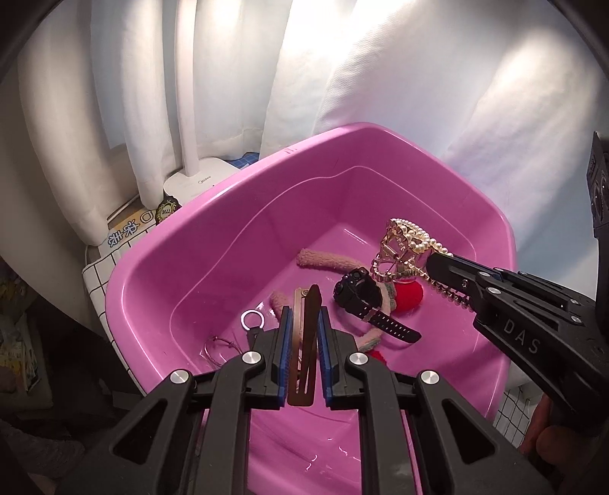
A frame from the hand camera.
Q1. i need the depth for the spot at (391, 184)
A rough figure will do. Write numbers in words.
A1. Twelve inches.

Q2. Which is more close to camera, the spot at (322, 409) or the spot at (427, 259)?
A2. The spot at (427, 259).

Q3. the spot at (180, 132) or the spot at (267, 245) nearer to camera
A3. The spot at (267, 245).

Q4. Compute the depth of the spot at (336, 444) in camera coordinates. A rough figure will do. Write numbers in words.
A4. Eight inches.

